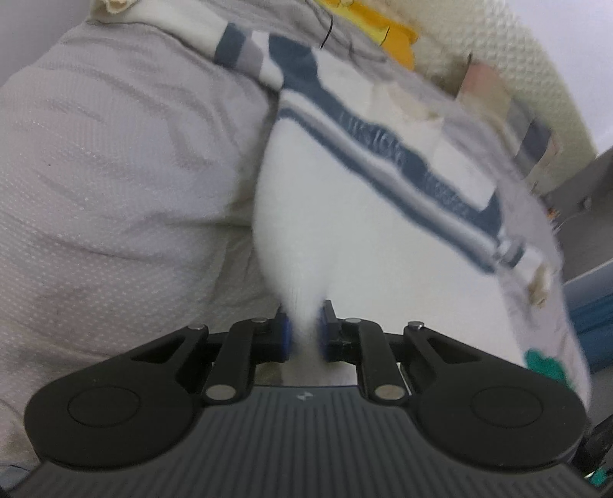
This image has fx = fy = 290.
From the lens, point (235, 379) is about 6 centimetres away.
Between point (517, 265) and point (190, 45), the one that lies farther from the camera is point (517, 265).
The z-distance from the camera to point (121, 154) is 22 centimetres.
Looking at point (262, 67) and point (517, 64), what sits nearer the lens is point (262, 67).
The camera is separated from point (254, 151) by 30 centimetres.
